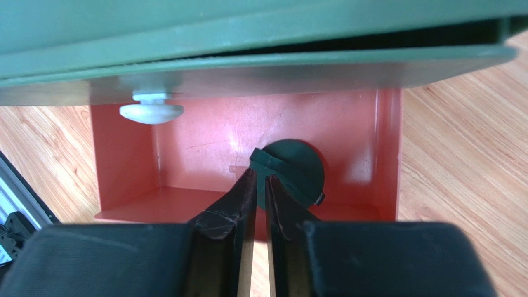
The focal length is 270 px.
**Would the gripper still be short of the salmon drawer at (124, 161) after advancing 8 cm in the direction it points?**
No

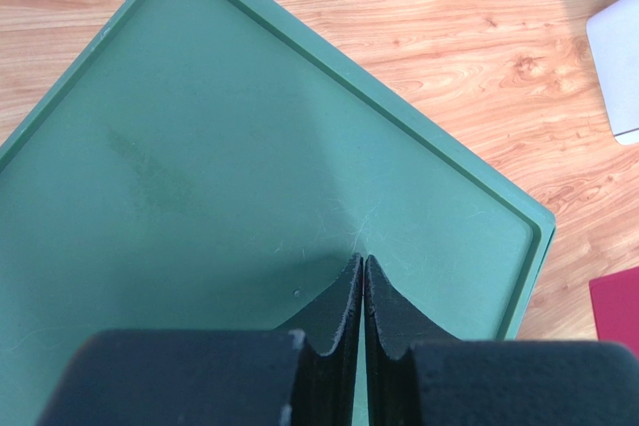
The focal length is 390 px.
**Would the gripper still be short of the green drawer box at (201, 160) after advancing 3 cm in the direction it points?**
No

